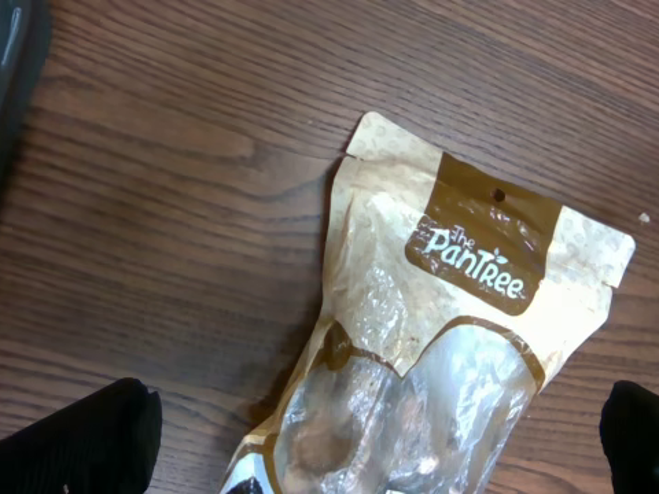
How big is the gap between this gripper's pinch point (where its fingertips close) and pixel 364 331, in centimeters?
10.5

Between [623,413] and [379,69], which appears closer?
[623,413]

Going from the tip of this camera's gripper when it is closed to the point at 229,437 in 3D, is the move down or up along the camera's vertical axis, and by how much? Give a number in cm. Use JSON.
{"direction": "down", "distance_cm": 6.3}

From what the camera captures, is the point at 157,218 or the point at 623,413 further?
the point at 157,218

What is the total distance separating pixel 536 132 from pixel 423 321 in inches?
4.75

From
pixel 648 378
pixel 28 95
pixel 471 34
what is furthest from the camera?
pixel 648 378

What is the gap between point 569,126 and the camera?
23.3 centimetres

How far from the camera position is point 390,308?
0.201m

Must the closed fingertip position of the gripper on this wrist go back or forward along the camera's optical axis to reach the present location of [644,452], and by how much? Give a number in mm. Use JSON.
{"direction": "back", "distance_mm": 20}

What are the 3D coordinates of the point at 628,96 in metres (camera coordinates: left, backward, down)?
(-0.167, -0.234, -0.084)

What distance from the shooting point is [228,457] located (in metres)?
0.233

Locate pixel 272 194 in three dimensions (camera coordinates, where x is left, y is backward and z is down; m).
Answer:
(0.027, -0.221, -0.026)

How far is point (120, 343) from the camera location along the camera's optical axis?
22.1 centimetres

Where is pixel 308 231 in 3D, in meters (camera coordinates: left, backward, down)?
(0.010, -0.225, -0.008)

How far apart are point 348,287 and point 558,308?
0.110 m

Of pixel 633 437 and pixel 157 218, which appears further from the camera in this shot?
pixel 157 218

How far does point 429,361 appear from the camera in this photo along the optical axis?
20.6 cm

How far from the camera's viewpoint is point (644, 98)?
23.5cm

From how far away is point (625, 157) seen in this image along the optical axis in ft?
0.780

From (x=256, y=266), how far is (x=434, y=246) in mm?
88

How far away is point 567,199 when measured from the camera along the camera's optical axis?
0.777 feet

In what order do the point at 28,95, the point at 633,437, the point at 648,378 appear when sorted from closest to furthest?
the point at 633,437 < the point at 28,95 < the point at 648,378

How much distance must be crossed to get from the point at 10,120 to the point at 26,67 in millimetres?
22

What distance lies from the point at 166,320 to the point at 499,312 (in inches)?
6.38

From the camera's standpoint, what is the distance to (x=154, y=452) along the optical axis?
0.325 feet

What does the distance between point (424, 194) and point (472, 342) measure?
76 mm

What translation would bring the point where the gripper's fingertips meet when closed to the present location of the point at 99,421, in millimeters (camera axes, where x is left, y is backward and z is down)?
(47, 14, -4)
